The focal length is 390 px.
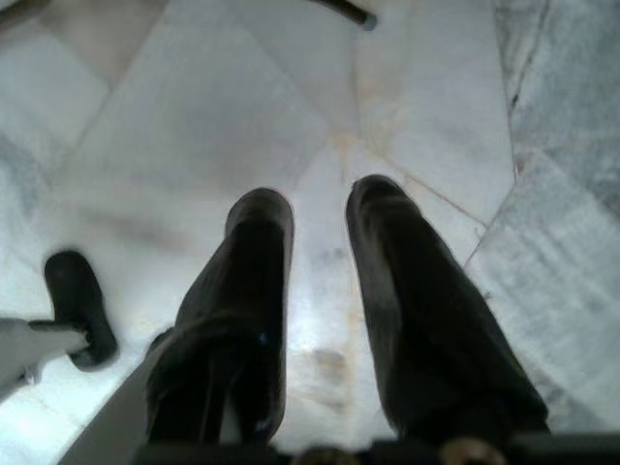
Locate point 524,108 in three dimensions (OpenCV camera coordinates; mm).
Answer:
(364, -204, 658)

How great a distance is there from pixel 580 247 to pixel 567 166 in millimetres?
143

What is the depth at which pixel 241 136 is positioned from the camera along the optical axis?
2.016 feet

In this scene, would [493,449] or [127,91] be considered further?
[127,91]

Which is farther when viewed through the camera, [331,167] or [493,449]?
[331,167]

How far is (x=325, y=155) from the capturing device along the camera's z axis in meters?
0.620

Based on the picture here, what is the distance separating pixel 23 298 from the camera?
1.990 ft

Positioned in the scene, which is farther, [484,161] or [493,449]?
[484,161]

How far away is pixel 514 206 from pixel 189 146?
1.798 feet

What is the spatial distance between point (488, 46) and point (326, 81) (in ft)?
0.917

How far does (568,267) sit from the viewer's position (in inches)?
26.41

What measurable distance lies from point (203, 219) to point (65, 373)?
33.0cm

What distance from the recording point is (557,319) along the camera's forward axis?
686mm

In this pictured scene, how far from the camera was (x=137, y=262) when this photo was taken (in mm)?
612

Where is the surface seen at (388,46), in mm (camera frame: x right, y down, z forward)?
(127, -296, 628)

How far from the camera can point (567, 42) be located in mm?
664

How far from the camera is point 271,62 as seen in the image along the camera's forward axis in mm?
617

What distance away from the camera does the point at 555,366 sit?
0.691 meters

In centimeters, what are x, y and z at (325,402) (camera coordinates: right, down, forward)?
(2.4, 29.3, 65.5)

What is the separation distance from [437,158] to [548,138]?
0.207m

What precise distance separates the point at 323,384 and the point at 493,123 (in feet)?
1.707
